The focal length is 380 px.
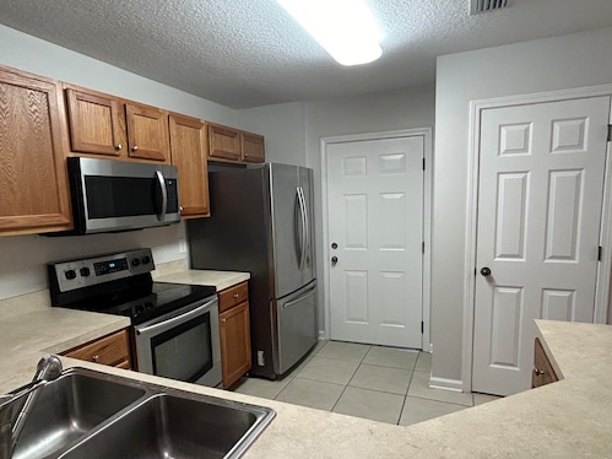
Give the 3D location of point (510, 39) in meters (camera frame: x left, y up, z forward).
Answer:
(-1.25, 1.15, 2.46)

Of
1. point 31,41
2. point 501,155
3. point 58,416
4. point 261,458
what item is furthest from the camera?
point 501,155

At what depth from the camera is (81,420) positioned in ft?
3.99

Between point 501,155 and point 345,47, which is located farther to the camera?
point 501,155

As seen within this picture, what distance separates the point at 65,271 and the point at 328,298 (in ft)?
7.81

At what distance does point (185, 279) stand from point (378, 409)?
167 cm

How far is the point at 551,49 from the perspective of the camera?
247 centimetres

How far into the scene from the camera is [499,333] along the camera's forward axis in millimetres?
2671

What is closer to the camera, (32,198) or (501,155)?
(32,198)

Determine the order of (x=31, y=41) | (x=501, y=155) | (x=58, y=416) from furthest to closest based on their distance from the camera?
(x=501, y=155) > (x=31, y=41) > (x=58, y=416)

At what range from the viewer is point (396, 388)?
9.31 ft

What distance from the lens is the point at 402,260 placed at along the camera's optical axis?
3.54 m

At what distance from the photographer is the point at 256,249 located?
291cm

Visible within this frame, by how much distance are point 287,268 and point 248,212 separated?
55 cm

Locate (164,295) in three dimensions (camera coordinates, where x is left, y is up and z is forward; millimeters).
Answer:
(892, -417, 2336)

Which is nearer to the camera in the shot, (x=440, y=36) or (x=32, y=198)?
(x=32, y=198)

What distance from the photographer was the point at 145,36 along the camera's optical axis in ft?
7.04

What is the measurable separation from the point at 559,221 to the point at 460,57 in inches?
49.1

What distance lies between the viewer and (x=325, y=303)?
3825 millimetres

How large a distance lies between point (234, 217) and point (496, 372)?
7.28ft

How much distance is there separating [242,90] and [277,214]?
3.75ft

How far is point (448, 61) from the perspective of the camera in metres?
2.65

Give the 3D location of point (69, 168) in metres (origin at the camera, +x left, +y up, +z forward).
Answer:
(1.20, 0.30, 1.90)
